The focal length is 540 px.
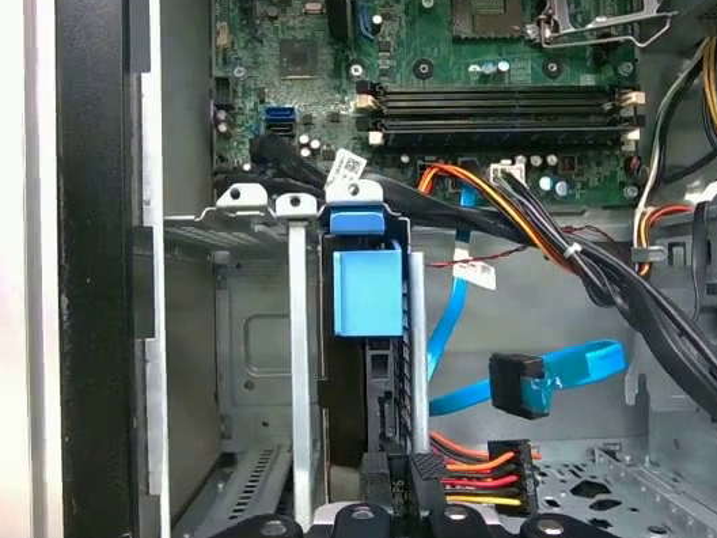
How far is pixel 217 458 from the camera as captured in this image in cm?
29.2

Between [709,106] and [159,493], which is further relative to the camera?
[709,106]

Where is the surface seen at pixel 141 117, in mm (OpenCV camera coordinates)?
(-62, -43, 154)

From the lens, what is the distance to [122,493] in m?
0.146

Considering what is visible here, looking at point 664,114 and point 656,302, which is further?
point 664,114

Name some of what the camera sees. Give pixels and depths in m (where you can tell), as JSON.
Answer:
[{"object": "disk", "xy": [367, 294], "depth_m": 0.164}, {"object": "blue data cable", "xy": [553, 379]}, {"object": "metal drive cage", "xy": [250, 211], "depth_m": 0.172}]

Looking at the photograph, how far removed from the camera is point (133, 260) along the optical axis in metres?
0.151

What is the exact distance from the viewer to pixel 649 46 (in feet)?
1.027

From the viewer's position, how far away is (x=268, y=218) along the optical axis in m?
0.175

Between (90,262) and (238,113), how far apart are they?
0.179 m

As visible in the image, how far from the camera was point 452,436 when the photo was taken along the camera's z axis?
321 mm

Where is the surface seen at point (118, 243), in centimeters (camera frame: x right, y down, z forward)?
(-6.5, -0.7, 14.7)

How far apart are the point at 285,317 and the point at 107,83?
0.620 feet

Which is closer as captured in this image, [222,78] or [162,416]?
[162,416]

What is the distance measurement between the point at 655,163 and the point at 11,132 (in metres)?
0.378

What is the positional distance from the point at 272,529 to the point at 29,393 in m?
0.281

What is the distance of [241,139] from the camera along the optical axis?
304mm

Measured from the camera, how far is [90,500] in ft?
0.476
